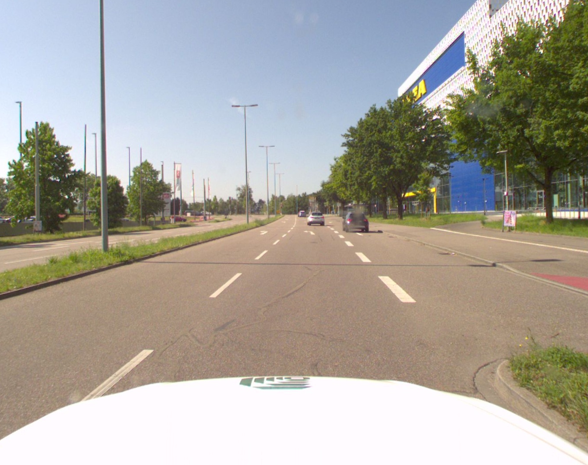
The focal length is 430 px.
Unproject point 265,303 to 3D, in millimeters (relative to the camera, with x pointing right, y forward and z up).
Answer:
(-505, 7231, -1163)

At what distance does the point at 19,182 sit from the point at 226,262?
3385 cm

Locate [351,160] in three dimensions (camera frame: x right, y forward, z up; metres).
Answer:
(8.29, 63.75, 10.48)

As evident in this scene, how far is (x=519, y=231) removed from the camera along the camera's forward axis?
2443 centimetres

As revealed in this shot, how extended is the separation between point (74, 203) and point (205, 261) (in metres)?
31.5

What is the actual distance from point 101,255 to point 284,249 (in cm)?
717

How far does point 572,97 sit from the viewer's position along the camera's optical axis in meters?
20.7

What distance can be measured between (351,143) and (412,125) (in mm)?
7658

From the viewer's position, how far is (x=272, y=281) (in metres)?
9.55

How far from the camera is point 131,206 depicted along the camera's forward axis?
211 ft

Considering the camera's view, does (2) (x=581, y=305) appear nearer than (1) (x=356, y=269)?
Yes

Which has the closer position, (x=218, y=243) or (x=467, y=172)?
(x=218, y=243)

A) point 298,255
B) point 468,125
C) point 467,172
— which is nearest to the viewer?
point 298,255

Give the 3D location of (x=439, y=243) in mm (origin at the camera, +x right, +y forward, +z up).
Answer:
(6334, 19394, -430)

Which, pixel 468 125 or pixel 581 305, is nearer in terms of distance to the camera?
pixel 581 305

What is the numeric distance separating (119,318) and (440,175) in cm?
5310

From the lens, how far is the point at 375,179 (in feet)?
195

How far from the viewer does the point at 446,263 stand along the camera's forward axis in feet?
42.5

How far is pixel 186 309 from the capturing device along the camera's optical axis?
675 cm

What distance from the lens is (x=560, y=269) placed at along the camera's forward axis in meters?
11.1

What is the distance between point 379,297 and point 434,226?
2687 centimetres

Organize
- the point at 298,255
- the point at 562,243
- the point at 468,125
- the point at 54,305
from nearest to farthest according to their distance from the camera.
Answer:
the point at 54,305
the point at 298,255
the point at 562,243
the point at 468,125

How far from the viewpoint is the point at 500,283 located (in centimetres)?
951
